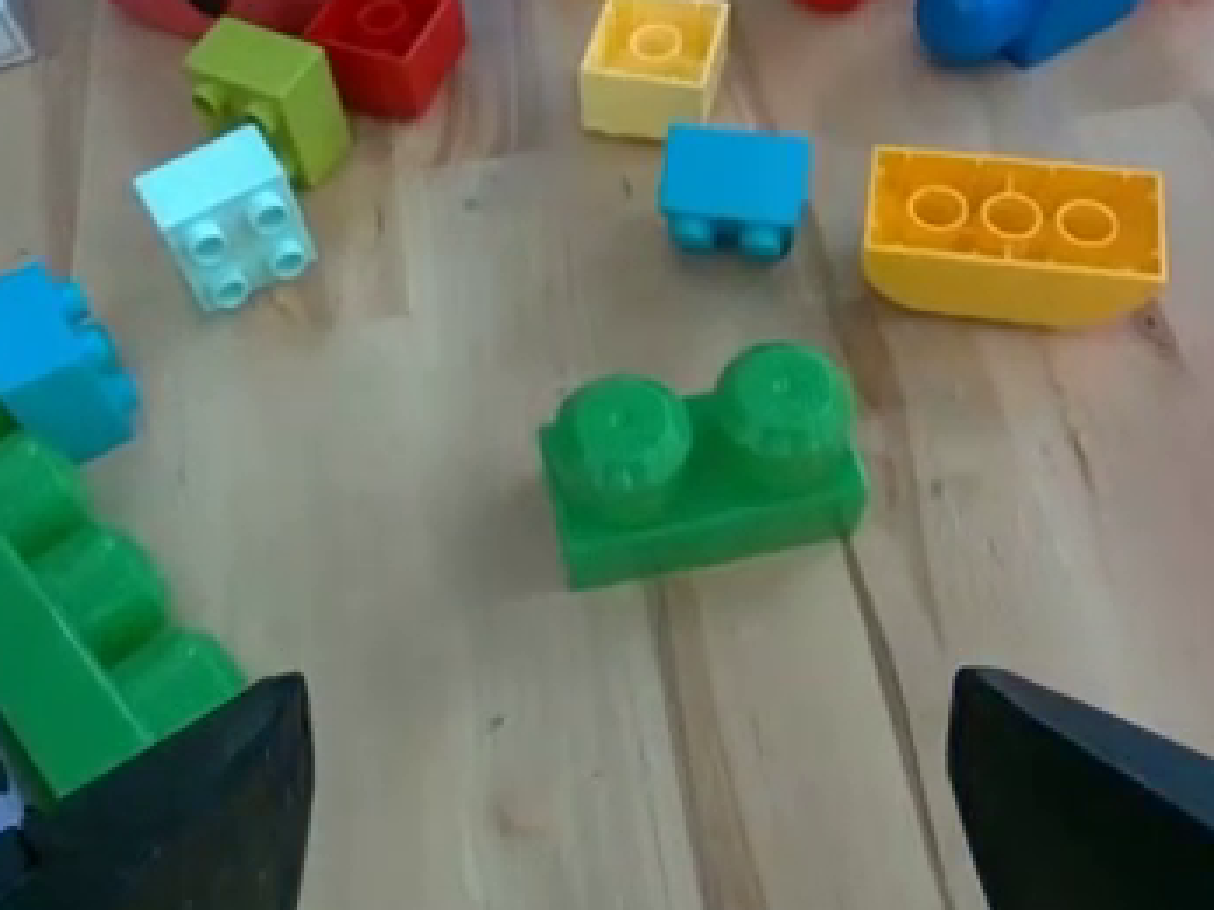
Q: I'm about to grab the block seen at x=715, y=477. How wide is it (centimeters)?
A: 3.4 centimeters.
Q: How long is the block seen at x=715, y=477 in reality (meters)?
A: 0.059 meters.
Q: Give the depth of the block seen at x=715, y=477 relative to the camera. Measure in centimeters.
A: 22.6 centimeters.
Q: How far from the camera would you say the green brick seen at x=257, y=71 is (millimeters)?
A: 279 millimeters.
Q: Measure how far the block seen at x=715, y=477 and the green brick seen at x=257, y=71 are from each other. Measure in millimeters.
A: 157 millimeters.
